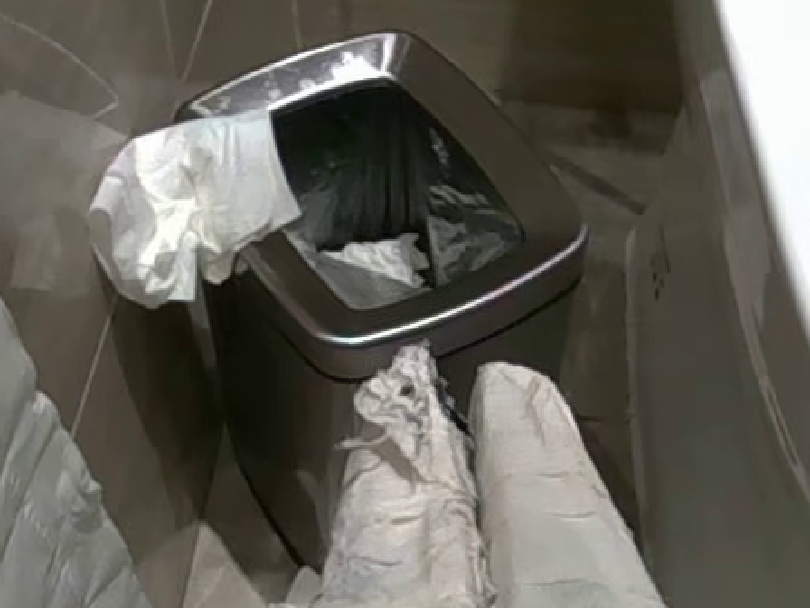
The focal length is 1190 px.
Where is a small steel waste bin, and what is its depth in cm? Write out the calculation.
Position in the image: (425, 183)
Edge pixels: (217, 365), (510, 123)
Size in pixels = sqrt((510 - 217)**2 + (365 - 123)**2) = 380 px
Real size ~ 22.2 cm
Distance = focal length * real size / size in pixels = 1190 * 22.2 / 380 = 69.5 cm
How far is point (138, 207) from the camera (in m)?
0.60
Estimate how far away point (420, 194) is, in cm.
74.5
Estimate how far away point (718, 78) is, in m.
0.53
